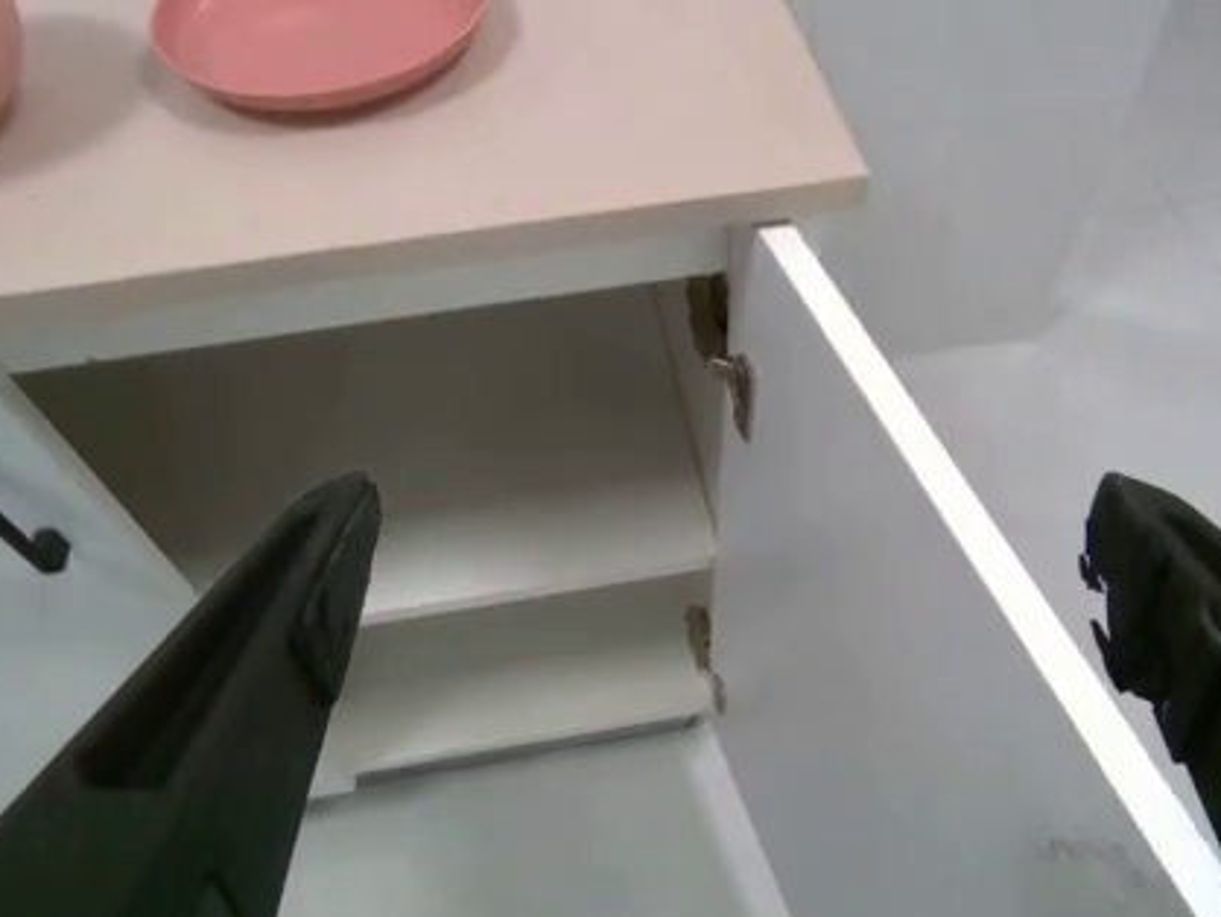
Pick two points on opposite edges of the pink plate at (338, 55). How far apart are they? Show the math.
True size ≈ 14.8 cm
Edge pixels: (159, 55), (460, 55)
Size in pixels = 460 - 159 = 301 px
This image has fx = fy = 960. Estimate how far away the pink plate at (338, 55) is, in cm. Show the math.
Distance from the camera = focal length * true size / size in pixels = 960 * 14.8 / 301 = 47.2 cm
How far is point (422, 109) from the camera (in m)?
0.447
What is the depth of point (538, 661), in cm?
96.5
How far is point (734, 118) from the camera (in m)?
0.435
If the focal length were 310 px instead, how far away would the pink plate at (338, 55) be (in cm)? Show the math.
Distance from the camera = focal length * true size / size in pixels = 310 * 14.8 / 301 = 15.2 cm
